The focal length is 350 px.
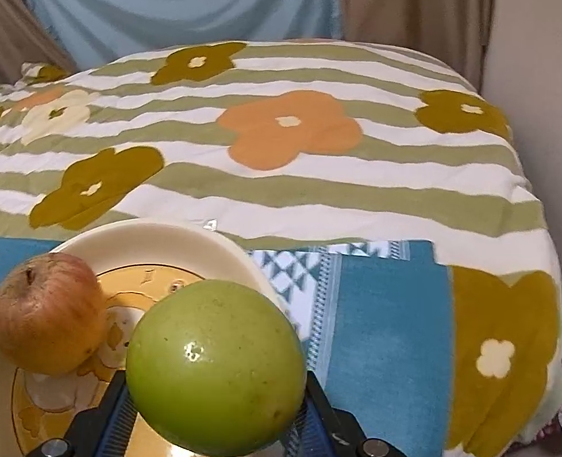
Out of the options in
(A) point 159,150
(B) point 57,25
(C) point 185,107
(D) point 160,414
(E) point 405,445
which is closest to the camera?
(D) point 160,414

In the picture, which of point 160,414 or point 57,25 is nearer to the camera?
point 160,414

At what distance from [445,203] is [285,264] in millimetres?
382

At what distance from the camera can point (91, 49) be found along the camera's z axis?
1319 millimetres

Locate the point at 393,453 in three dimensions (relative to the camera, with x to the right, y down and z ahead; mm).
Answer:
(29, 50, 68)

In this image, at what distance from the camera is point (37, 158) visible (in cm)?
75.1

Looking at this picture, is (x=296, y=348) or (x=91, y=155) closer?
(x=296, y=348)

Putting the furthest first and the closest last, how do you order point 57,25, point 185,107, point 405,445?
point 57,25 > point 185,107 > point 405,445

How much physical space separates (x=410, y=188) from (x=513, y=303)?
0.24 meters

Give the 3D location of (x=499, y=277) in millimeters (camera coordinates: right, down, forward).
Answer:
(298, 50, 405)

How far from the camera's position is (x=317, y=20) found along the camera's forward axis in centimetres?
122.6

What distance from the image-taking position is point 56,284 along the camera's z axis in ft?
0.49

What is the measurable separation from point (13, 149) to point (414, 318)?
43.40 inches

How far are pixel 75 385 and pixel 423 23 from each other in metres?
1.39

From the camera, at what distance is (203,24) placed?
126.2cm

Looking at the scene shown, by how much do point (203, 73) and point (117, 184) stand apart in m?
0.47

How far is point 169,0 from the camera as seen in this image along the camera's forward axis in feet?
3.86

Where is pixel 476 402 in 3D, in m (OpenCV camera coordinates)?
(0.237, 0.182, 0.325)

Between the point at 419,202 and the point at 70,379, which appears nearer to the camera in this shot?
the point at 70,379

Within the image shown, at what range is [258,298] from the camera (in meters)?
0.10

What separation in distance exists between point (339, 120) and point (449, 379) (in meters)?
0.60

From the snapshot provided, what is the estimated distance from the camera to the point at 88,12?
46.45 inches

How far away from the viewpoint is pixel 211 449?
0.264 feet
